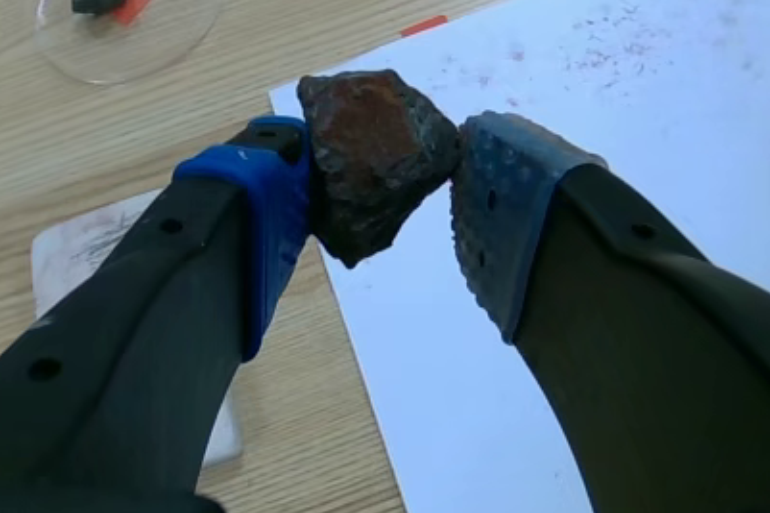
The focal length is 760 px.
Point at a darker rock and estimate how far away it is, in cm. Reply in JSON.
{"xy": [383, 143], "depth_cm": 12.6}
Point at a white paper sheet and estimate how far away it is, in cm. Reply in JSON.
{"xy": [682, 60], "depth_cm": 29.1}
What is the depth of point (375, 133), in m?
0.126
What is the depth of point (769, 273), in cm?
25.1
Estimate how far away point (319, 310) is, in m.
0.272
